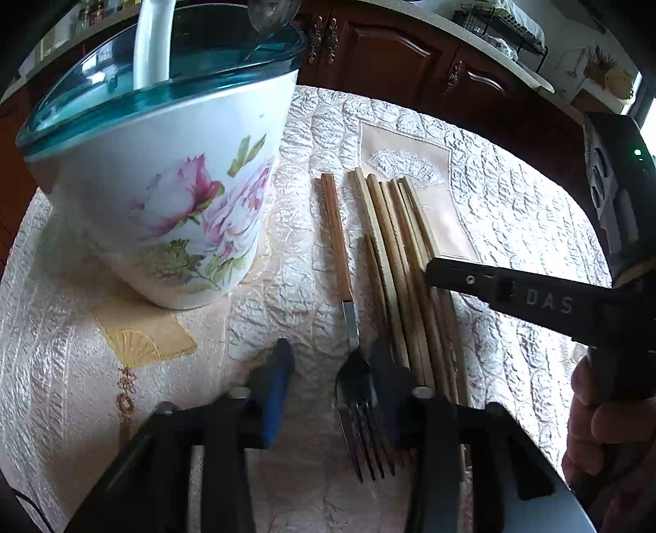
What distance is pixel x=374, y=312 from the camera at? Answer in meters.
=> 0.144m.
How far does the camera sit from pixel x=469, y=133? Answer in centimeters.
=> 23.0cm.
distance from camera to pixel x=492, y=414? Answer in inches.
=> 2.5in.
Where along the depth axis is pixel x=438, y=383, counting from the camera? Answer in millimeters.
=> 128mm.
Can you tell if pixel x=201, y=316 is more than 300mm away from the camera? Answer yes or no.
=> No.
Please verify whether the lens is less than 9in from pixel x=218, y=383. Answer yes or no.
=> Yes.
